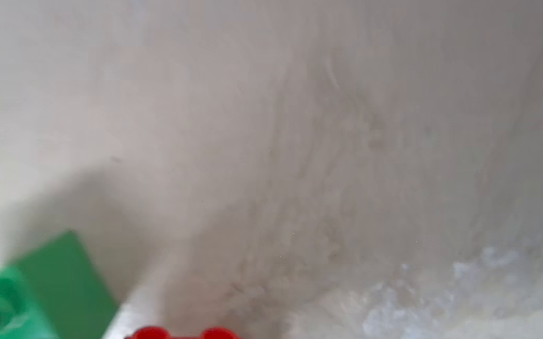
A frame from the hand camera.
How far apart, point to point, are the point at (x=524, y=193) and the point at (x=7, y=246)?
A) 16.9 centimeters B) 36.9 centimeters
A) 16.9 centimeters
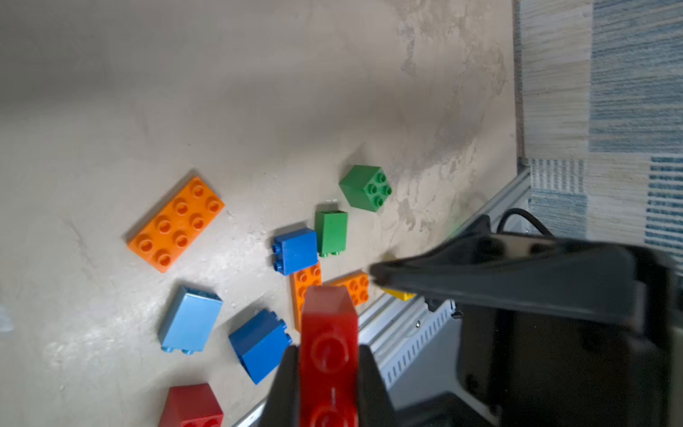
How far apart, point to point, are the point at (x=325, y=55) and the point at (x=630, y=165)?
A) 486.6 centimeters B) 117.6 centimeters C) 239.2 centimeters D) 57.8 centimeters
D) 57.8 centimeters
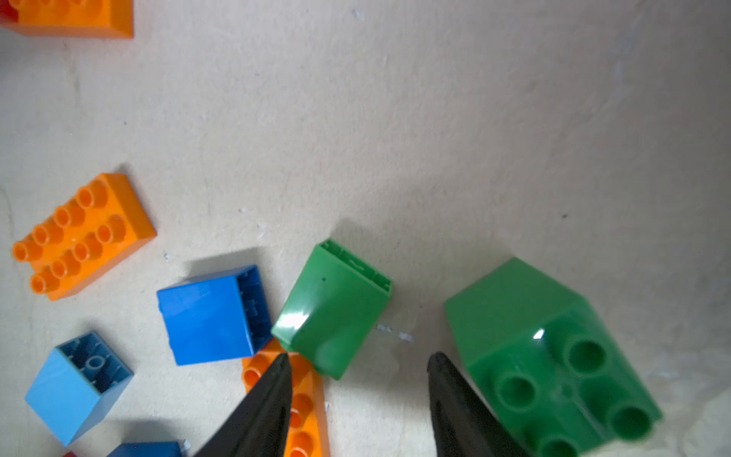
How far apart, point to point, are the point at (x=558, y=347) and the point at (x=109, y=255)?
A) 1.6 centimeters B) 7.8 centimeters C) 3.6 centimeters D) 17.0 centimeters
D) 17.0 centimeters
